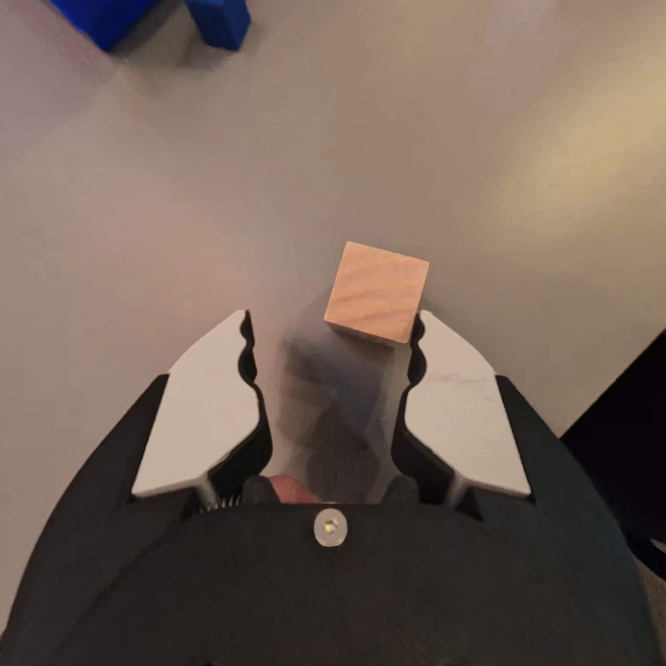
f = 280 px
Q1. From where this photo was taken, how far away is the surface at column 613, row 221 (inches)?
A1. 6.1

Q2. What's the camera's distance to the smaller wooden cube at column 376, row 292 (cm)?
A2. 12.4

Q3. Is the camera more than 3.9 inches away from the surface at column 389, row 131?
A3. Yes

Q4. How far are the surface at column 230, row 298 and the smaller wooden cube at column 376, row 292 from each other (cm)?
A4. 9.5

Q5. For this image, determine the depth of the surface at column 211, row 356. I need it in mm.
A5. 94

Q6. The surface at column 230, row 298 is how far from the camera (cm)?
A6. 17.1

